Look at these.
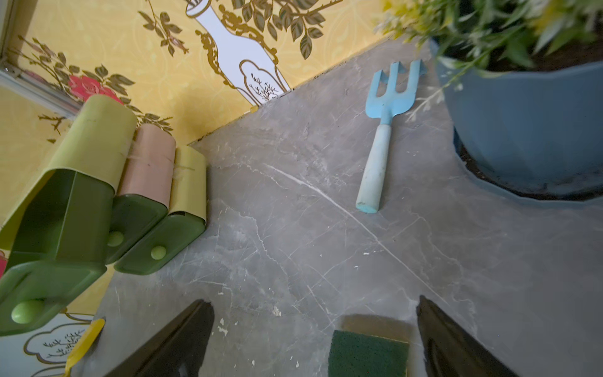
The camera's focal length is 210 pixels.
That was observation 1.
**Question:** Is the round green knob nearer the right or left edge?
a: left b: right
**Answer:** a

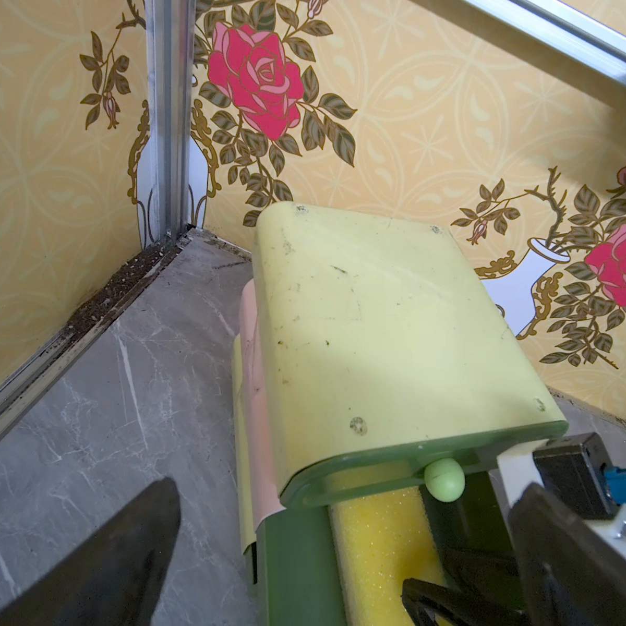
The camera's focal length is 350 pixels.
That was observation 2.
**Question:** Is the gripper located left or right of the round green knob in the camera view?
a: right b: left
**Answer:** b

